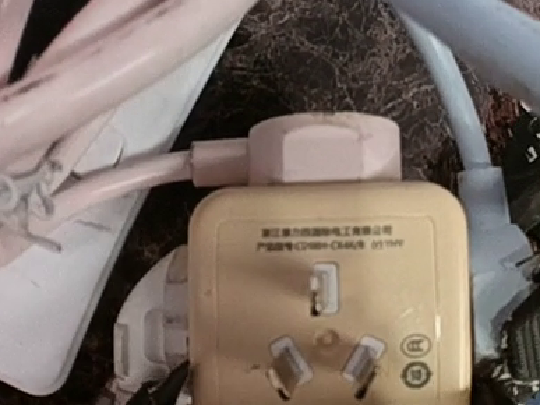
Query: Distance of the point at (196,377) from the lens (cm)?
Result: 9.0
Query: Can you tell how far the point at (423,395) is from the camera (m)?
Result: 0.084
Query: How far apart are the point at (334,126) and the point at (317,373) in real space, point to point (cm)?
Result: 5.0
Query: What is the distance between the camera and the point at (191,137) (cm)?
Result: 15.8
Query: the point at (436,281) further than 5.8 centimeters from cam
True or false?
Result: true
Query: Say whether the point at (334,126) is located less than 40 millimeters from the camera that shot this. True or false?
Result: false
